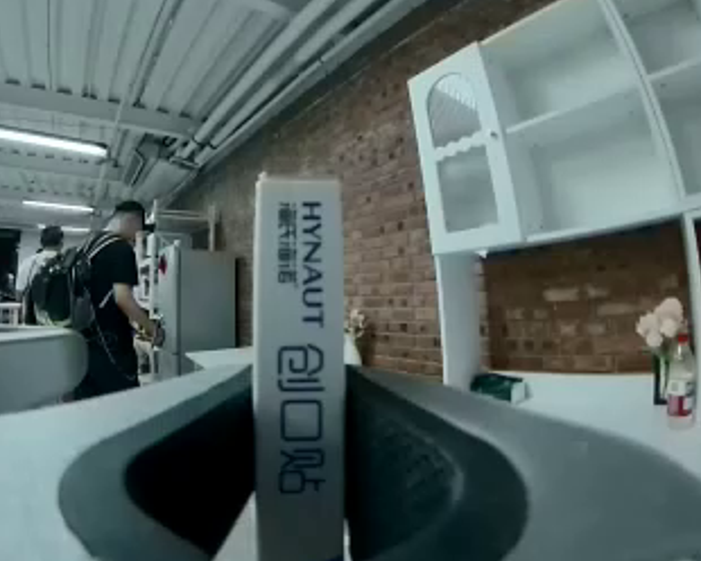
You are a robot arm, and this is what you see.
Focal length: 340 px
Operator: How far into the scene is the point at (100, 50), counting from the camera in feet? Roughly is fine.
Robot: 6
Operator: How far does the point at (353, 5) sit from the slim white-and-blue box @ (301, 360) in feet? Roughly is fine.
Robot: 6
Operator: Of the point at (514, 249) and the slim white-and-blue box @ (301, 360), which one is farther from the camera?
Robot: point at (514, 249)
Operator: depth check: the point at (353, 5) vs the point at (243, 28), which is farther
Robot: point at (243, 28)
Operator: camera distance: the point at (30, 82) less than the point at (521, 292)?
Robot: no
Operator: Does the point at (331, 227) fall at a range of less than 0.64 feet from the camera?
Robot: yes
